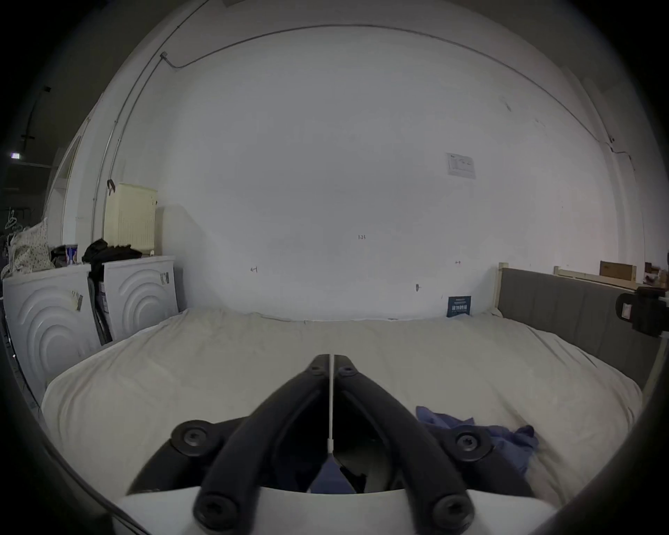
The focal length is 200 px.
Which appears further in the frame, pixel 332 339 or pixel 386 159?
pixel 386 159

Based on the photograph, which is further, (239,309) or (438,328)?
(239,309)

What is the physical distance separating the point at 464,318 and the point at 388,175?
3.172 feet

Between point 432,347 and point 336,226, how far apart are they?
0.80 metres

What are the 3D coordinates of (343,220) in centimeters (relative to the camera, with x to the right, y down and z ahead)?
(5.1, -27.5, 110.9)

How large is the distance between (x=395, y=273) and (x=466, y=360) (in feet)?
2.12

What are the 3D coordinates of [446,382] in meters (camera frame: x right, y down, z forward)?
(0.334, 0.340, 0.469)

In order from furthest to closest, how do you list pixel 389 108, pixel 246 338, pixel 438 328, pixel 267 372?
1. pixel 389 108
2. pixel 438 328
3. pixel 246 338
4. pixel 267 372

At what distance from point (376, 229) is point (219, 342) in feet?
3.20

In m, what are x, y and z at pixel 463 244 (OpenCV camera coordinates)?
(0.809, -0.151, 1.079)

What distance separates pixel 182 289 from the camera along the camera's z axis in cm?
122.1

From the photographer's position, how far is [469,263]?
108.6 cm

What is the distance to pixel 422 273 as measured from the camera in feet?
3.64

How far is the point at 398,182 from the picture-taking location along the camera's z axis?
1.07 m

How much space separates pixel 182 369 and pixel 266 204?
0.98 meters

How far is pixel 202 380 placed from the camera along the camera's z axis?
436mm

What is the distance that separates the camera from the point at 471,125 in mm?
982

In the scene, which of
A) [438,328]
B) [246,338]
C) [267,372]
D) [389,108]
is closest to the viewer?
[267,372]

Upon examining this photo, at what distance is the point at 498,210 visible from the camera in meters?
1.04

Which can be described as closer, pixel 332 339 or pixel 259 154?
pixel 332 339

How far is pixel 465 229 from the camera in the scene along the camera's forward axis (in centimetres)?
107.0

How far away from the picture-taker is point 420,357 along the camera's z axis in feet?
2.09

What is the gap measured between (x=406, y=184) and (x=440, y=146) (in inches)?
16.03
